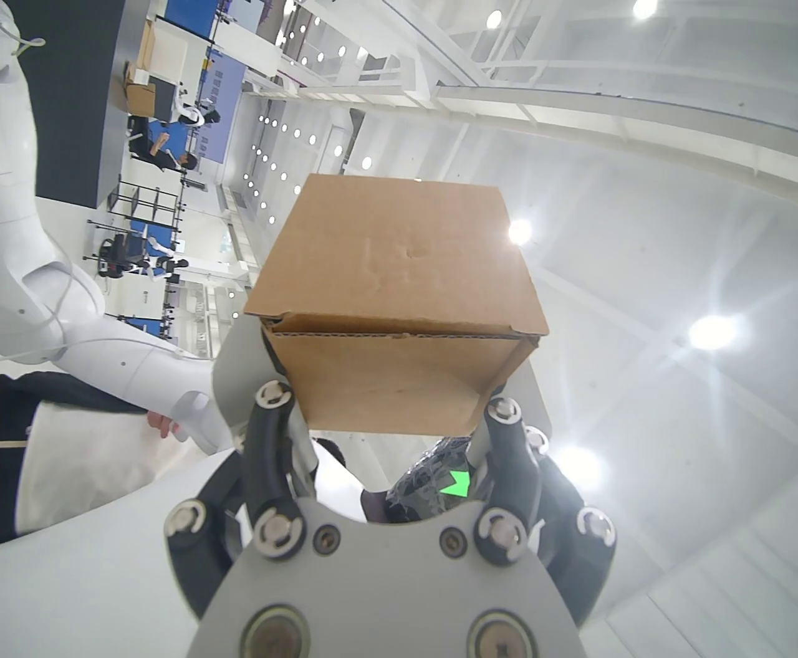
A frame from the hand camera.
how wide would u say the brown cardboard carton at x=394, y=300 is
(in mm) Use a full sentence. The brown cardboard carton at x=394, y=300 measures 81mm across.
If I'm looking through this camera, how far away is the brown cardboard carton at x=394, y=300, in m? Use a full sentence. From the lens, the brown cardboard carton at x=394, y=300 is about 0.081m away.
